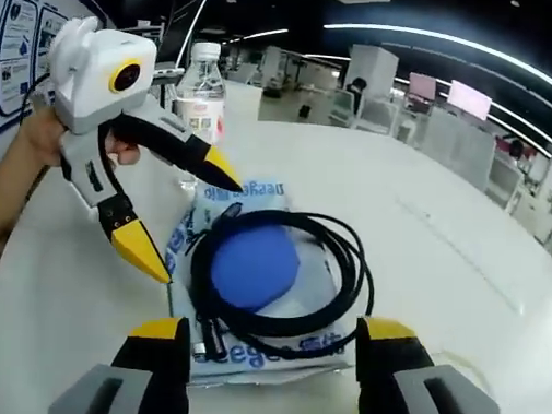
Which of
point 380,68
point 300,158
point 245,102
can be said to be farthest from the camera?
point 380,68

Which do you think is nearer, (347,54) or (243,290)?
(243,290)

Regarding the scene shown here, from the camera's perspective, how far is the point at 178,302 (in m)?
0.136

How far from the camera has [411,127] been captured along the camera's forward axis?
275.3cm

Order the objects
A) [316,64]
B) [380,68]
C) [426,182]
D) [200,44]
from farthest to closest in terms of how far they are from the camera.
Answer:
[316,64] > [380,68] > [426,182] > [200,44]

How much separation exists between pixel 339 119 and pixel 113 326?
3648mm

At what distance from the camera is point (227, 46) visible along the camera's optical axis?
425.7 centimetres

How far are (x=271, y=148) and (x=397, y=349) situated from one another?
436mm

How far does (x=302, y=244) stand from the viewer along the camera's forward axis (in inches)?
7.89

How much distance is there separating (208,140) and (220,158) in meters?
0.047

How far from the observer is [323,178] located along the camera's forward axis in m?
0.376

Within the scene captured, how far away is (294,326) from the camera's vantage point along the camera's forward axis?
0.388 feet

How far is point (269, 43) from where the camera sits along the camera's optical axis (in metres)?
4.211

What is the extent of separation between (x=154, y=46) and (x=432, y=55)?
5.460 meters

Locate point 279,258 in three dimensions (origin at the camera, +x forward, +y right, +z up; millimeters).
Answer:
(182, 3, -41)

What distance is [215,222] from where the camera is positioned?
0.646 ft

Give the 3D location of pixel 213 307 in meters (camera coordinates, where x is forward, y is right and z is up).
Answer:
(0.125, -0.037, -0.059)

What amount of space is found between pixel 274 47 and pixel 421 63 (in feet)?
10.446

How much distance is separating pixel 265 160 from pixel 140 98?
266mm

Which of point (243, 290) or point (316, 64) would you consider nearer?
point (243, 290)

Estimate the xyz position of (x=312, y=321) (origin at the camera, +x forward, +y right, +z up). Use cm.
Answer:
(12.2, 2.1, -6.7)

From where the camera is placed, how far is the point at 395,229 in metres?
0.282
